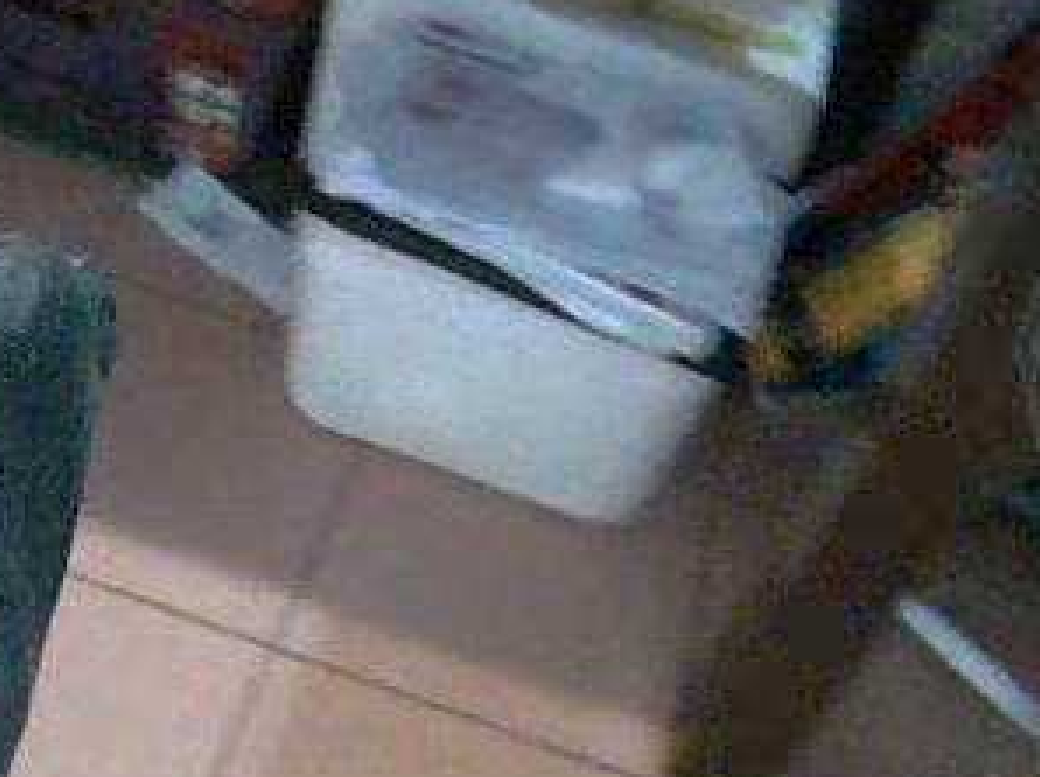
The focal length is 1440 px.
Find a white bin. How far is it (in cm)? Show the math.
Position in the image: (418, 358)
Endpoints: (296, 313), (674, 460)
Size in pixels = √((674 - 296)² + (460 - 313)²) = 406 px
Actual size ≈ 28.8 cm
Distance from the camera = focal length · actual size / size in pixels = 1440 · 28.8 / 406 = 102.1 cm
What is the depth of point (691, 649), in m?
1.020
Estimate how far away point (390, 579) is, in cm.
100.4
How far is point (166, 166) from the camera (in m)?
1.253
